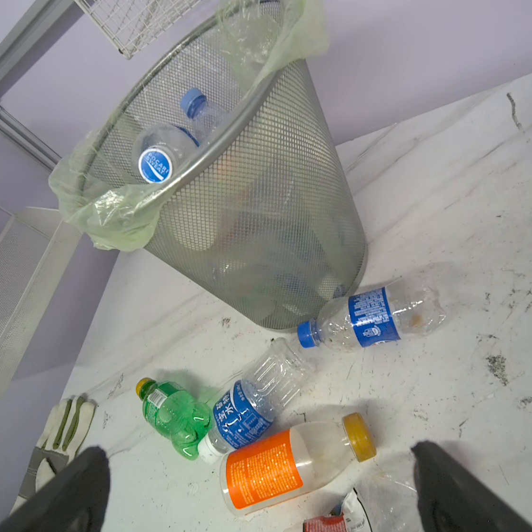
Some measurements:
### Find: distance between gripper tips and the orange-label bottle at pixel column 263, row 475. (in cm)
Around 26.1 cm, I'd say.

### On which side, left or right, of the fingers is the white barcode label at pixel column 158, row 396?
Left, I think.

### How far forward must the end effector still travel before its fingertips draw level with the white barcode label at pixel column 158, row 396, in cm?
26.8 cm or so.

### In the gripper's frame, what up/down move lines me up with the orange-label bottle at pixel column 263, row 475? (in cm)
In the end effector's frame, the vertical correction needed to align with the orange-label bottle at pixel column 263, row 475 is 22.0 cm down.

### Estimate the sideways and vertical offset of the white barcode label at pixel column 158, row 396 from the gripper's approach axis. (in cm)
Move the gripper 13.2 cm to the left and 25.1 cm down.

